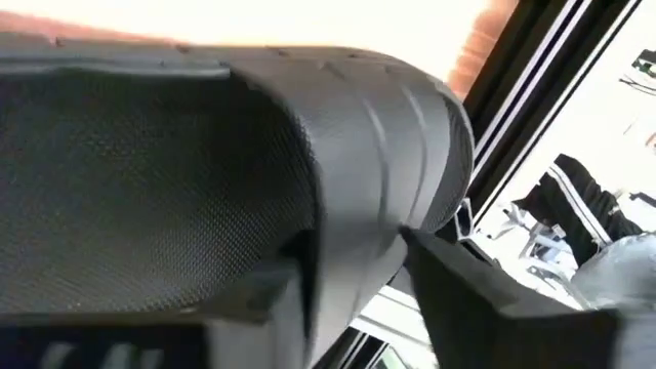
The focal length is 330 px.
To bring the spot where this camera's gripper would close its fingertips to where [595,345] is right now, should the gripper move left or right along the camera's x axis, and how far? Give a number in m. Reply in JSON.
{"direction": "right", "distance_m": 0.020}

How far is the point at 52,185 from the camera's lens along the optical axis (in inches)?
3.72

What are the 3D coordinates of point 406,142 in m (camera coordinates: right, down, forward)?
(0.023, -0.014, 0.109)

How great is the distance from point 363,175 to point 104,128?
74mm

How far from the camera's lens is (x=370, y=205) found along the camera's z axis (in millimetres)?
99

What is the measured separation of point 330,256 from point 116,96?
0.072 metres

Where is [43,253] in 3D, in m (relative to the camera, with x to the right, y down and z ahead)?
(-0.090, 0.021, 0.101)

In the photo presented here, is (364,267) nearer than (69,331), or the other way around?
(69,331)

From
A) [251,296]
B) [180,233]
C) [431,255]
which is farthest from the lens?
[180,233]

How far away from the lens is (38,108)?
0.083 m

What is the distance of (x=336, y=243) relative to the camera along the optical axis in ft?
0.295

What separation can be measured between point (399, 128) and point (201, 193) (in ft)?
0.218

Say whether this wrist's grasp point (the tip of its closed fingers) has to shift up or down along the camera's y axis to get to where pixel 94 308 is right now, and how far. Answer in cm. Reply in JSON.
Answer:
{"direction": "down", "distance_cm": 2.5}

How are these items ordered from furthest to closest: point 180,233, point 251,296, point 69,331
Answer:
1. point 180,233
2. point 251,296
3. point 69,331

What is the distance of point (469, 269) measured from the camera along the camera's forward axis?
7.5 centimetres

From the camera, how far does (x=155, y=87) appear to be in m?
0.091

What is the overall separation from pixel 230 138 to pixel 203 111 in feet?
0.036

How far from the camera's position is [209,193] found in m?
0.107

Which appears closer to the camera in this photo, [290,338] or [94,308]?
[290,338]

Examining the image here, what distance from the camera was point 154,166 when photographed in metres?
0.101

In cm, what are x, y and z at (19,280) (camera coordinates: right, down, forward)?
(-9.7, 3.0, 10.2)

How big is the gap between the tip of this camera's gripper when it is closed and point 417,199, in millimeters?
28

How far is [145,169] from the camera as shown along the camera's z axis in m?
0.101

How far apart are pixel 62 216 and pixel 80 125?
1.21 inches

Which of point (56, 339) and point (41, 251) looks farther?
point (41, 251)

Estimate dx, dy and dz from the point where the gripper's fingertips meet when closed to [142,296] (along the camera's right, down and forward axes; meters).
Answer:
(-0.078, 0.021, 0.006)

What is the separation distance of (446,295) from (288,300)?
36 mm
